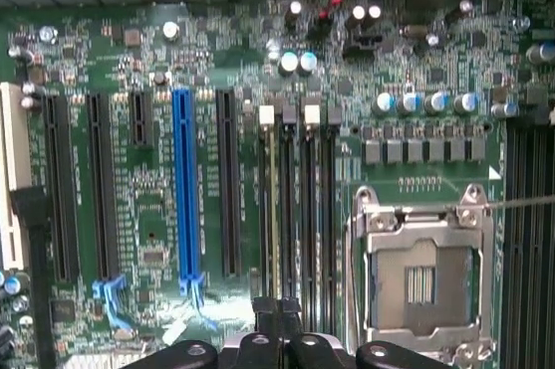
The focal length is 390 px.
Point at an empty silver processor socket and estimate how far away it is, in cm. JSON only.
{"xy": [421, 281], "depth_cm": 19.9}
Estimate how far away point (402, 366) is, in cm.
9.2
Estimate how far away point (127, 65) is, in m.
0.189
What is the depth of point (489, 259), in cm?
20.0
